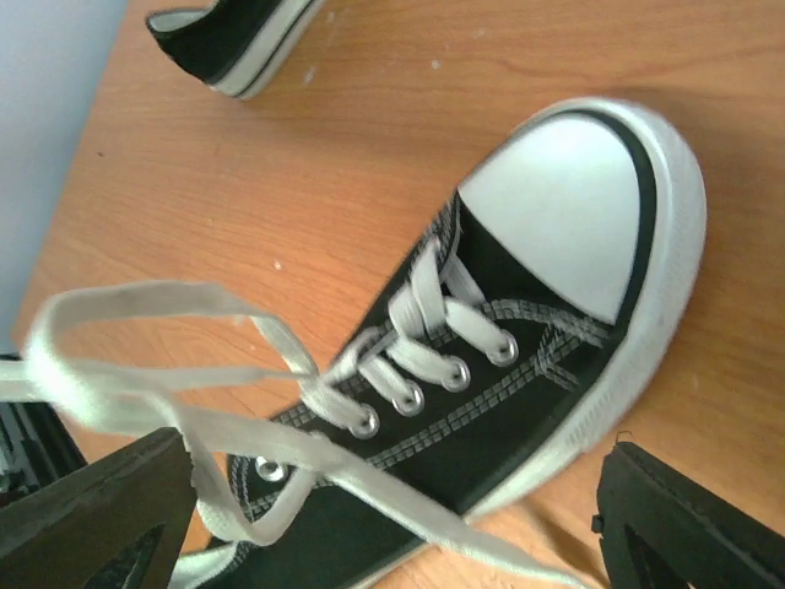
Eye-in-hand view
### need to line the fingers up with the shoe located at <233, 43>, which way, left or right?
Left

### How far must the end effector move forward until its tips are level with the shoe located at <233, 43>? Answer in mm.
Approx. 269 millimetres

